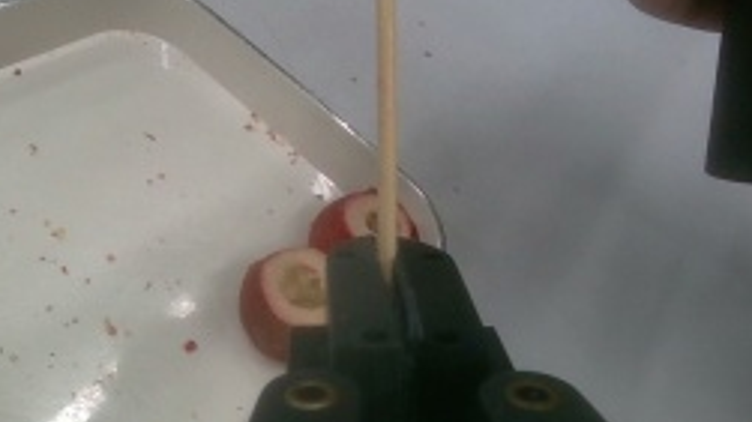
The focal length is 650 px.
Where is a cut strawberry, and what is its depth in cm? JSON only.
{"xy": [283, 285], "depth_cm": 16.7}
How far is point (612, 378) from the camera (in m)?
0.214
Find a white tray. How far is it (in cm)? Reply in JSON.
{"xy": [31, 169], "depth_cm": 18.2}
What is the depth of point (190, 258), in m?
0.183
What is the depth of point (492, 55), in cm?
30.2
